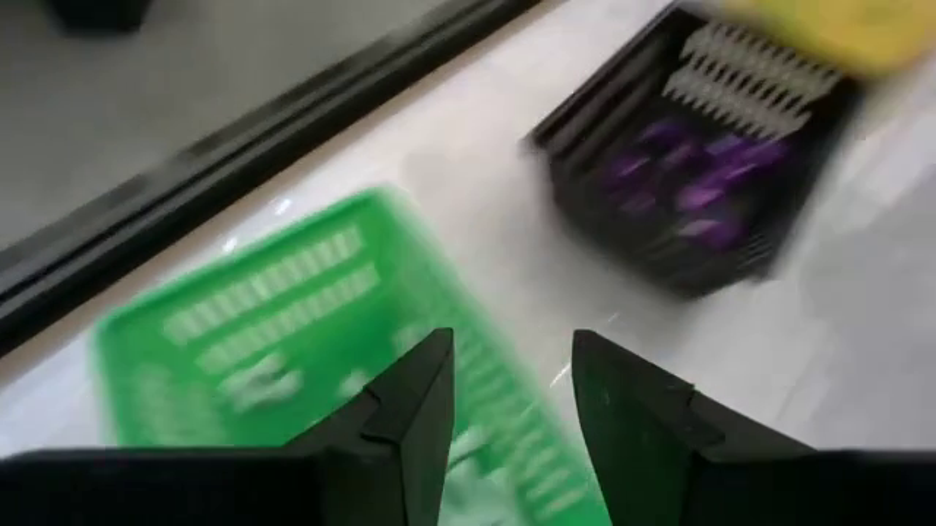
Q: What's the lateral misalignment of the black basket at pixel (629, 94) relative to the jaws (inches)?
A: 3.1 in right.
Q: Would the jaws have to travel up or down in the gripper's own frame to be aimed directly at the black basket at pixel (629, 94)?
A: To aim directly at the black basket at pixel (629, 94), the end effector must shift, in its own frame, up.
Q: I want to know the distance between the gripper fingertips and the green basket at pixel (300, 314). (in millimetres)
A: I estimate 127 mm.
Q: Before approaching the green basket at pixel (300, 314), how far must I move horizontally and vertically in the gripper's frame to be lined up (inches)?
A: Move the gripper 3.3 in left and 1.3 in down.
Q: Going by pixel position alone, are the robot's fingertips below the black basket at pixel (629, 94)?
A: Yes.
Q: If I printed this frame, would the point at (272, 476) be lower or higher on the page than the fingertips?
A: In the frame, the point at (272, 476) appears lower than the fingertips.
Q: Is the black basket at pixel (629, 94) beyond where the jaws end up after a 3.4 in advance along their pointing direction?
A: yes
